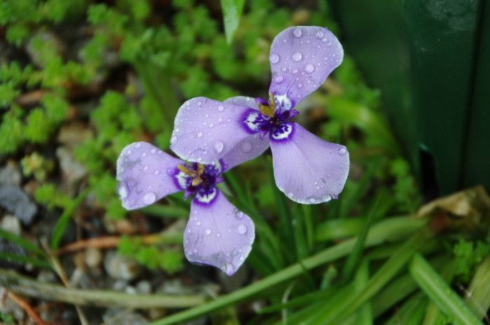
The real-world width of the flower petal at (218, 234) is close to 0.020 m.
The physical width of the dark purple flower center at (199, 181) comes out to 0.014 m.
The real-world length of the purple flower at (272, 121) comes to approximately 0.050 m.
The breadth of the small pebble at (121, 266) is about 0.009 m.
